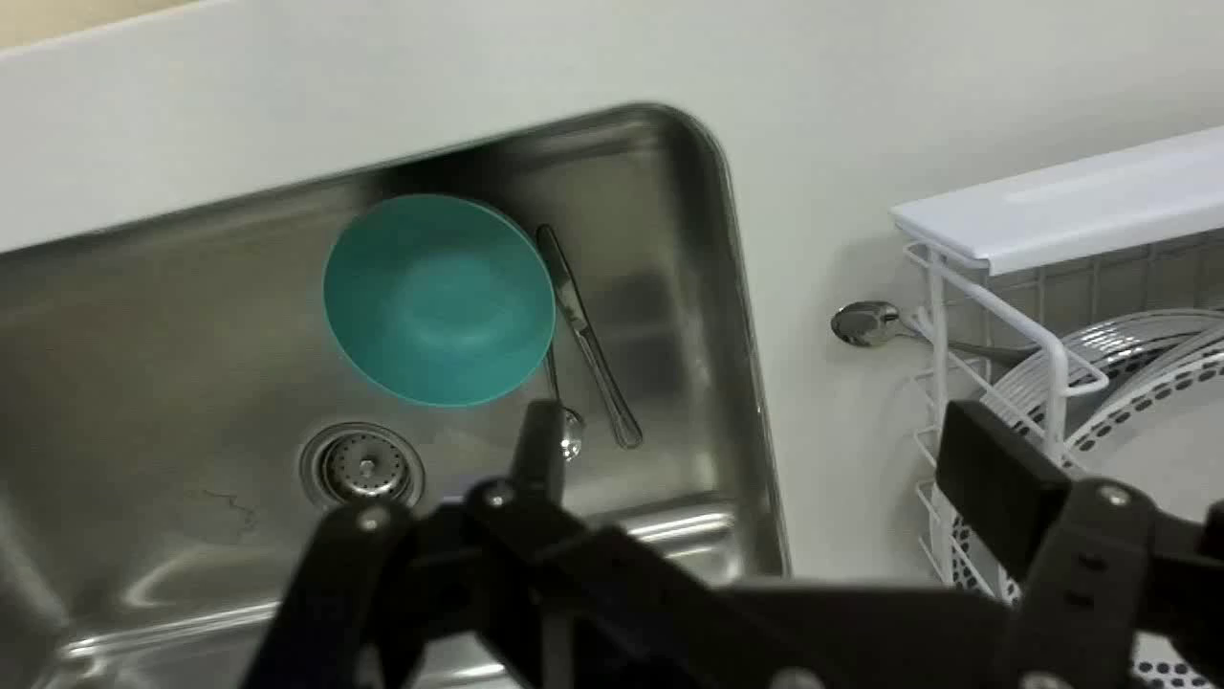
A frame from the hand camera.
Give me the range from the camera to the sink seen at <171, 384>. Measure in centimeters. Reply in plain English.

The estimated depth of the sink seen at <171, 384> from the camera is 61.8cm.

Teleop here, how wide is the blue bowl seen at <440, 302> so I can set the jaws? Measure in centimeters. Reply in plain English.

From the image, the width of the blue bowl seen at <440, 302> is estimated at 17.7cm.

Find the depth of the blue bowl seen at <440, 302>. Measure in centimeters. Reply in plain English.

Measured from the camera, the blue bowl seen at <440, 302> is 59.2cm away.

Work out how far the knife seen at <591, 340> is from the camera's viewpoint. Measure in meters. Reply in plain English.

In this image, the depth of the knife seen at <591, 340> is roughly 0.610m.

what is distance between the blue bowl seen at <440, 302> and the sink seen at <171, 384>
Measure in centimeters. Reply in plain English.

Going straight from the blue bowl seen at <440, 302> to the sink seen at <171, 384> covers 25.4cm.

